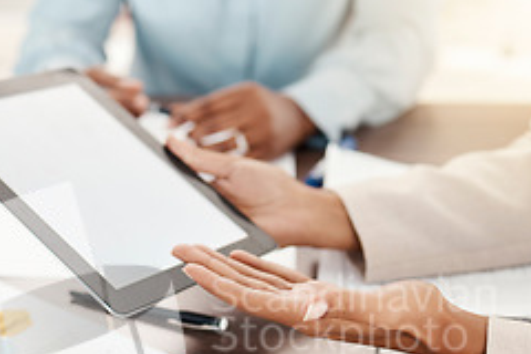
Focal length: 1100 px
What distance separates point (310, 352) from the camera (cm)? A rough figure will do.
About 74 centimeters
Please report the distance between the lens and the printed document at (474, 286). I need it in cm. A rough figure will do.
About 81 centimeters
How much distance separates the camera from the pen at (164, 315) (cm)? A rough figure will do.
About 77 centimeters
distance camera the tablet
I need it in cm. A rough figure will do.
About 74 centimeters
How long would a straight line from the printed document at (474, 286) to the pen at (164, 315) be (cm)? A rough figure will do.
About 23 centimeters
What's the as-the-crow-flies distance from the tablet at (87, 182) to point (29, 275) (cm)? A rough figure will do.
About 11 centimeters
